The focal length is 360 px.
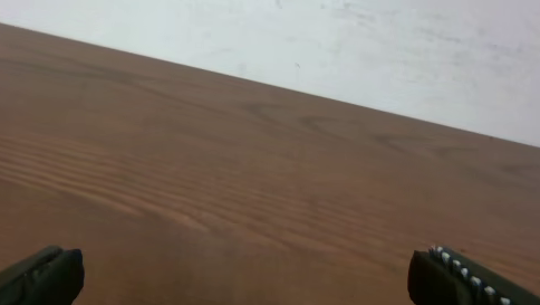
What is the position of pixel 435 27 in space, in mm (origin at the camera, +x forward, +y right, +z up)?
(536, 242, 184)

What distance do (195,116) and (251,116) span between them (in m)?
0.078

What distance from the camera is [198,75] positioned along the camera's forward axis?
1.866ft

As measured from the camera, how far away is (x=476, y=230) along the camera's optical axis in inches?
15.96

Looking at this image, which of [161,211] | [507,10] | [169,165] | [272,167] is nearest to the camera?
[161,211]

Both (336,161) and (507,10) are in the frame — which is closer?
(336,161)

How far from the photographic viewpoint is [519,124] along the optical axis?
61.1 cm

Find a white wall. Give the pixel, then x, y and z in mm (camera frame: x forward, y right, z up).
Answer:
[337, 5], at (527, 98, 215)

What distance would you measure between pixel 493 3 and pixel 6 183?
63.2cm

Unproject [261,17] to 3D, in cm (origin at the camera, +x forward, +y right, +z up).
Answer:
(54.2, -1.3, 20.5)

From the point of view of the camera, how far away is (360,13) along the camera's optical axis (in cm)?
53.2

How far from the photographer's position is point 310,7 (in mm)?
530

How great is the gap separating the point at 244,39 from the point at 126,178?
31.1 centimetres

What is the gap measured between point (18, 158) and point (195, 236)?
193 millimetres

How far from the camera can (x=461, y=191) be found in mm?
465

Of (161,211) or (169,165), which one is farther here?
(169,165)

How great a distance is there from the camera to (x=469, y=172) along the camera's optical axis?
507 mm

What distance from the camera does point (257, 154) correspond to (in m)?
0.429
